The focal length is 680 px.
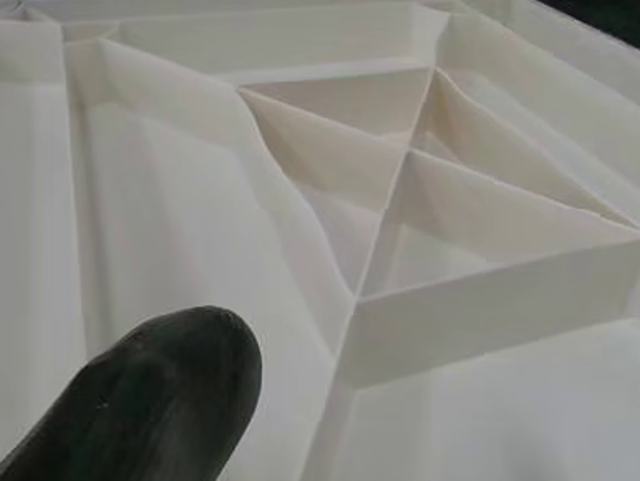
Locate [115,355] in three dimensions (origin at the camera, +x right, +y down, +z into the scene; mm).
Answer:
(-23, 13, 78)

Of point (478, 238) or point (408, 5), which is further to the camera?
point (408, 5)

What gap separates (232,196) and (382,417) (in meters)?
0.122

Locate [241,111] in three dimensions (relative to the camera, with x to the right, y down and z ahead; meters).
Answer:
(-0.031, -0.052, 0.286)

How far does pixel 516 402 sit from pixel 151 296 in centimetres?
11.3

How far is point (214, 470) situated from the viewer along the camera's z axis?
0.089 m

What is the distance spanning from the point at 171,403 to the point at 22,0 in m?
0.370

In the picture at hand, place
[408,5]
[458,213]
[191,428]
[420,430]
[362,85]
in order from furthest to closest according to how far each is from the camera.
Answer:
[408,5], [362,85], [458,213], [420,430], [191,428]

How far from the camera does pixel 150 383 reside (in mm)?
73

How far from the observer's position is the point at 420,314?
0.184m

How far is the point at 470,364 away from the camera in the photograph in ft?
0.631

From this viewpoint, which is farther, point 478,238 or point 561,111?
point 561,111

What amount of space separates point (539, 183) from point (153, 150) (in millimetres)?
161

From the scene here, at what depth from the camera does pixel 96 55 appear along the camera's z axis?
0.340 metres

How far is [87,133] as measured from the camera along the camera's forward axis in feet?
1.013

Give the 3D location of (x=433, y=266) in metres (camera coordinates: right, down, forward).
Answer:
(0.040, 0.009, 0.234)

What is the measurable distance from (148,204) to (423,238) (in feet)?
0.335

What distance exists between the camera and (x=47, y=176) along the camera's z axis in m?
0.260

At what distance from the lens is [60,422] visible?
67 millimetres

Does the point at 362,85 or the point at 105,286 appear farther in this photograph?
the point at 362,85

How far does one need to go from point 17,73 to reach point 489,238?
0.242 meters

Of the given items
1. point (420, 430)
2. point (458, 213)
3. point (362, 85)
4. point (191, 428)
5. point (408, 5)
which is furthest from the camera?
point (408, 5)

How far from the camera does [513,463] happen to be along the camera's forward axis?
15.7 cm
